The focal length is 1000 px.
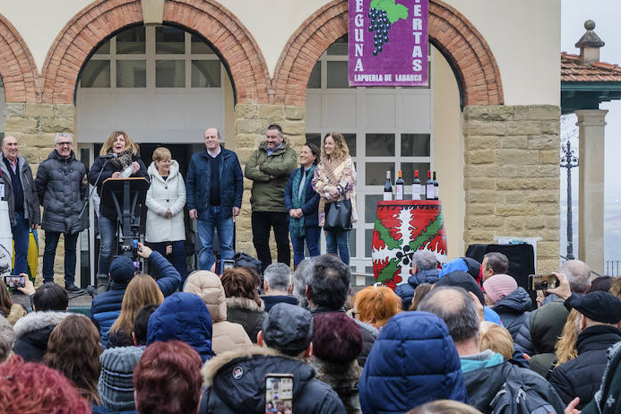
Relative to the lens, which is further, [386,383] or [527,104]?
[527,104]

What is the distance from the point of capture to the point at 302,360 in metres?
3.98

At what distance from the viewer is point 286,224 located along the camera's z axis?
11626 millimetres

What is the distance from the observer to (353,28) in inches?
534

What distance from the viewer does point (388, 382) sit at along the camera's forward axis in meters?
3.44

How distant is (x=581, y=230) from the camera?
17.8 meters

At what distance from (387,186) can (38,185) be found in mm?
4025

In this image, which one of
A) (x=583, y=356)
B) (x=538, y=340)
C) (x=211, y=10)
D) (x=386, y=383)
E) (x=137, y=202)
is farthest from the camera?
(x=211, y=10)

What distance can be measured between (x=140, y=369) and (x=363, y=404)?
84 centimetres

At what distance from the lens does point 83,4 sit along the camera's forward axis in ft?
43.1

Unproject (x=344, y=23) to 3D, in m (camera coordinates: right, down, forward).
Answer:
(0.45, -2.49, 13.71)

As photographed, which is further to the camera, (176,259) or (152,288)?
(176,259)

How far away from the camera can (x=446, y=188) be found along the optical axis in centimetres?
1574

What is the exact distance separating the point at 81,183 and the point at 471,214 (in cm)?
562

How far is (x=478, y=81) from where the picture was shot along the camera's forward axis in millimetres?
14036

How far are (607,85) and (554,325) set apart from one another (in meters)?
10.8

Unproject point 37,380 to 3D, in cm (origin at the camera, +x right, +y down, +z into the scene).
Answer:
(-68, 43, 243)

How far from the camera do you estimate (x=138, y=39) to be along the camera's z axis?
15464 mm

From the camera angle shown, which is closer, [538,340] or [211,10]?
[538,340]

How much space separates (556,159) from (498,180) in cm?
84

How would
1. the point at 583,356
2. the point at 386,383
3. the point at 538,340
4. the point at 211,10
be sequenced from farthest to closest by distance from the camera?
the point at 211,10
the point at 538,340
the point at 583,356
the point at 386,383

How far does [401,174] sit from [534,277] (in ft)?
16.5

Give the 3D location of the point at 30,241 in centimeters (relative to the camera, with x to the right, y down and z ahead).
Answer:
(-314, 39, 1093)
